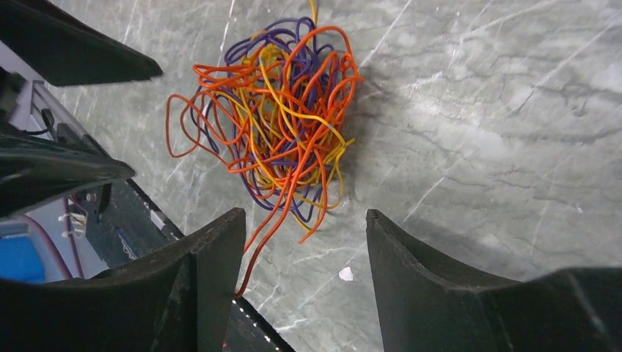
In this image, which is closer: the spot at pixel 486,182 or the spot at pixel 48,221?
the spot at pixel 486,182

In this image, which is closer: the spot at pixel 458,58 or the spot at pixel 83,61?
the spot at pixel 458,58

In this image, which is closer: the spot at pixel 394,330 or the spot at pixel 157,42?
the spot at pixel 394,330

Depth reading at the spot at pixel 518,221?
roughly 135 millimetres

